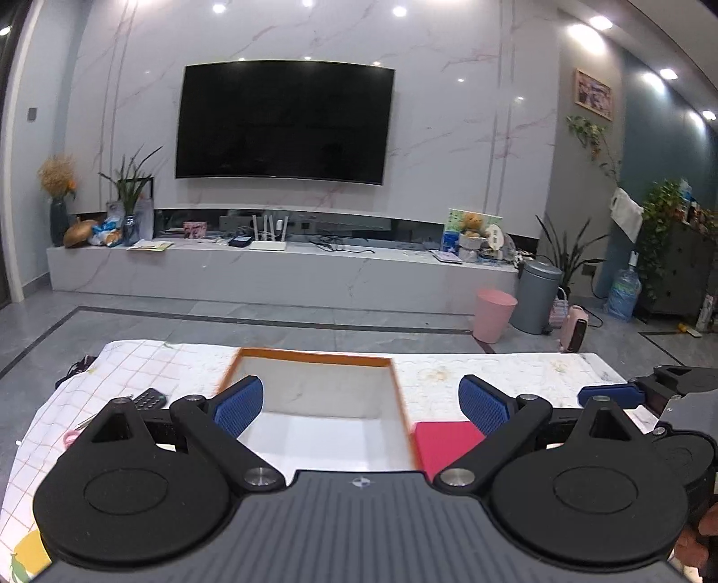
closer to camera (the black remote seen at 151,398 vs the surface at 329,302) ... the black remote seen at 151,398
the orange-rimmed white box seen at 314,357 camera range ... 1.5 ft
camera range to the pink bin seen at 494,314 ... 5.1 ft
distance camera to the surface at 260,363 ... 1.4 ft
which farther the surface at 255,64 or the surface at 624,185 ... the surface at 624,185
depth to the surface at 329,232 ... 6.4 ft
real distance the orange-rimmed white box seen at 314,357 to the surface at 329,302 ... 4.5 ft
